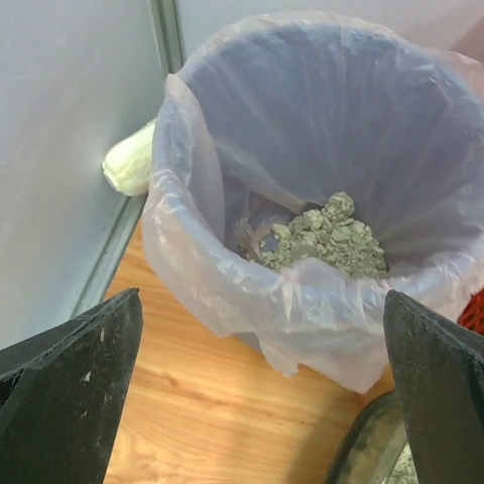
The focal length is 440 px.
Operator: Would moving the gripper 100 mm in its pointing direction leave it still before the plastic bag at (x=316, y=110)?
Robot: yes
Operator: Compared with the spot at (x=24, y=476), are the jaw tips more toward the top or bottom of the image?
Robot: top
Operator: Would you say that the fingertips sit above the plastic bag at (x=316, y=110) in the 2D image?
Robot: no
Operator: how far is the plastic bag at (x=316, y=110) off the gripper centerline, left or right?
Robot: right: 47 mm
